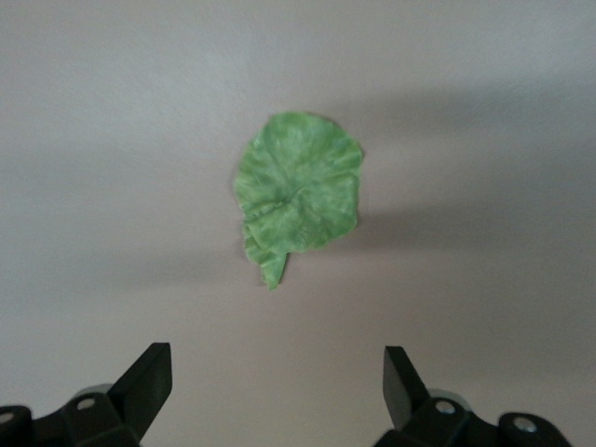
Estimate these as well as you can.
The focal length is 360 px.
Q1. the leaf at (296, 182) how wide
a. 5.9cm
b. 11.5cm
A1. b

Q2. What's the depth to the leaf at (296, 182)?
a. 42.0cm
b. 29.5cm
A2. b

